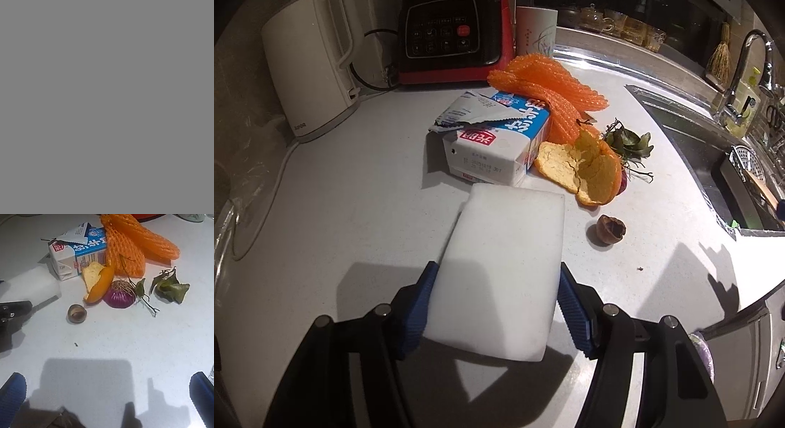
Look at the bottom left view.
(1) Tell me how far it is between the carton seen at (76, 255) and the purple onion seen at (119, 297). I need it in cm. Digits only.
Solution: 9.1
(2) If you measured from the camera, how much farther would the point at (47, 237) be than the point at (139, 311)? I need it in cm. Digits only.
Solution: 13.2
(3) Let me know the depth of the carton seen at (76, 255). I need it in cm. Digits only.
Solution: 27.9
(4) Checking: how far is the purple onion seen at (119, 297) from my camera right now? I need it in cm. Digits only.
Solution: 26.2
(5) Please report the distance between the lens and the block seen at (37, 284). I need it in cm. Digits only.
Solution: 25.0
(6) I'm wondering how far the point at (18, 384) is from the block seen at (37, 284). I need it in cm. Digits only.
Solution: 17.8
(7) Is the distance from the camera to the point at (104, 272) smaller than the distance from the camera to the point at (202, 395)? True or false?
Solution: False.
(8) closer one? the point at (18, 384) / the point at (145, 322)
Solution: point at (18, 384)
